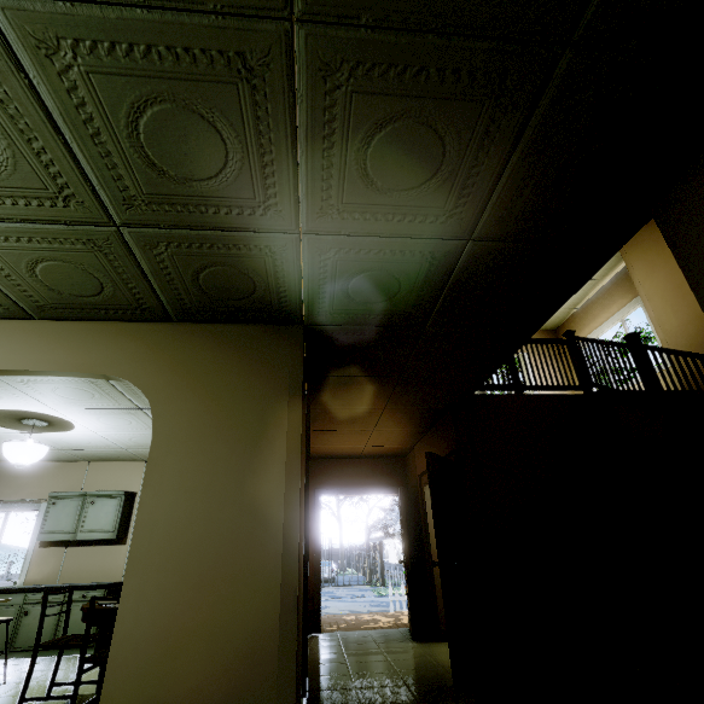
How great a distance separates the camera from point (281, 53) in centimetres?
143

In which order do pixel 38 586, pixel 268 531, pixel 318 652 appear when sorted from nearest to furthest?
1. pixel 268 531
2. pixel 318 652
3. pixel 38 586

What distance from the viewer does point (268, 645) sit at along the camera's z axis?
6.98 feet

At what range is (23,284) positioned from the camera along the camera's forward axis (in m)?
2.53

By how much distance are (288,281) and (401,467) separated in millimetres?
5781

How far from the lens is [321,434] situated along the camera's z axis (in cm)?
595

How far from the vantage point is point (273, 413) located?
2.75 metres

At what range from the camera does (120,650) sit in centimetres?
205

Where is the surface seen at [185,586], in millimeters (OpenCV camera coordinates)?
(-971, 1364, 2217)

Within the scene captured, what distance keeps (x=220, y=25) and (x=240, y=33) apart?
69mm

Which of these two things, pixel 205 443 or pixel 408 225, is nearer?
pixel 408 225

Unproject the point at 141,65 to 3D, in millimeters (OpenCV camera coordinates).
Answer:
(-784, -1064, 1448)

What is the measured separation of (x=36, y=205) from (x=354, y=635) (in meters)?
6.71

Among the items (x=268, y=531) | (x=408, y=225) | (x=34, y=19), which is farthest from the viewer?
(x=268, y=531)

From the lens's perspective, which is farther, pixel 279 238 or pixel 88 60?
pixel 279 238

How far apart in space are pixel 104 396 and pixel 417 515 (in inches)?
202

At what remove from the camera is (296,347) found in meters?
3.01

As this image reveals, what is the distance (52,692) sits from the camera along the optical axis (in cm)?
381

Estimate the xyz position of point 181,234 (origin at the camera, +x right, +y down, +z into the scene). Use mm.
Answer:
(-971, -664, 2199)

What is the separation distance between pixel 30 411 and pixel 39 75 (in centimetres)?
449

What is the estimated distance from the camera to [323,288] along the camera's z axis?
2.69 m

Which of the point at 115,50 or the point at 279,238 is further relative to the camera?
the point at 279,238

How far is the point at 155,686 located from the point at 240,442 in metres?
1.33
